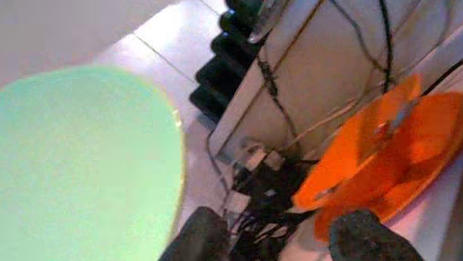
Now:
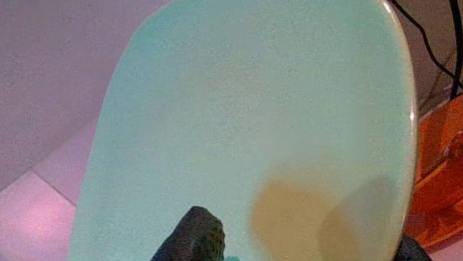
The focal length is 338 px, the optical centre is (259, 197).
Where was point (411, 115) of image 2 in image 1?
moved
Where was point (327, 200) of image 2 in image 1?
moved
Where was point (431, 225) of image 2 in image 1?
hidden
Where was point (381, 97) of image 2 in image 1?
moved
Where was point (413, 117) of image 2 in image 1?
moved
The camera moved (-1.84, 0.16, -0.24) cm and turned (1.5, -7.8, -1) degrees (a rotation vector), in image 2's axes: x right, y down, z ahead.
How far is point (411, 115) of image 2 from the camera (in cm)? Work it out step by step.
In image 1: it moved, so can't triangulate
Estimated depth ≈ 7.9 cm
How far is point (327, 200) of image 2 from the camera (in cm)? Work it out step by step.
In image 1: it moved, so can't triangulate
Estimated depth ≈ 10.2 cm
